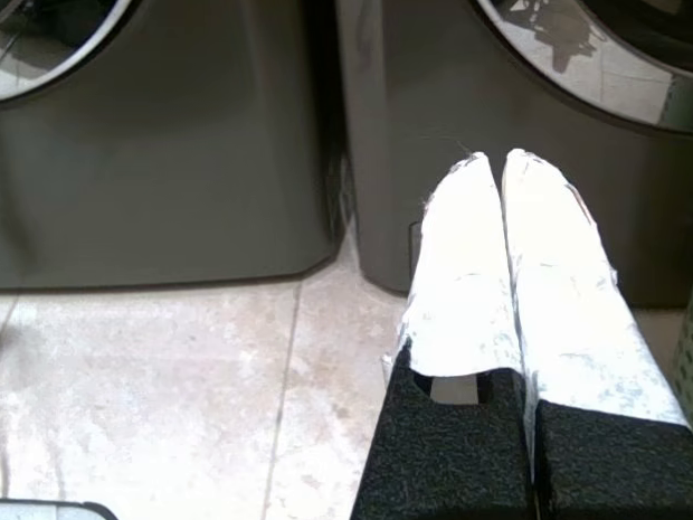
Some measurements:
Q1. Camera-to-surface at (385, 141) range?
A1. 0.678 m, roughly.

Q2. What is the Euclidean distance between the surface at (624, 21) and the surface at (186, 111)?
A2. Estimated: 0.390 m.

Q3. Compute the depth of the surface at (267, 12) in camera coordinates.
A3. About 0.608 m.

